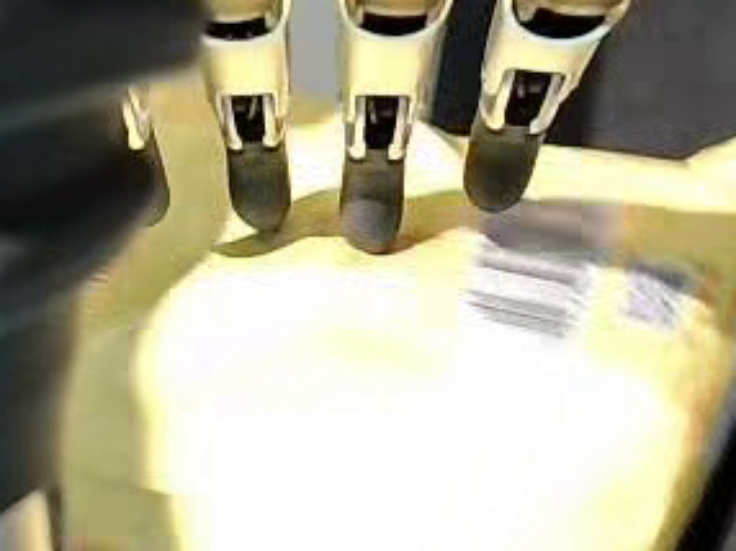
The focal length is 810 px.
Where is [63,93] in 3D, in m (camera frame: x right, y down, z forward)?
(-0.019, -0.011, 0.052)

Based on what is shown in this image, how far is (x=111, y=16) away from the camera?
54 mm

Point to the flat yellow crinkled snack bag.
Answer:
[423,529]

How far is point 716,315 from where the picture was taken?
203mm

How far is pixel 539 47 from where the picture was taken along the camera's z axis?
13.3 cm

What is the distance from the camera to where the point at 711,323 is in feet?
0.663

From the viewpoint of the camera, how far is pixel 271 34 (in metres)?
0.142

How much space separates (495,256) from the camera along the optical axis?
200 mm

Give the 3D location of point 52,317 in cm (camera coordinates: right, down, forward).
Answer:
(-2.3, 0.3, 5.9)

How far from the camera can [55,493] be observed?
6.7cm

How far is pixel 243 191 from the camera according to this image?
16.9 centimetres

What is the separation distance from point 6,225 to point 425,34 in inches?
3.93
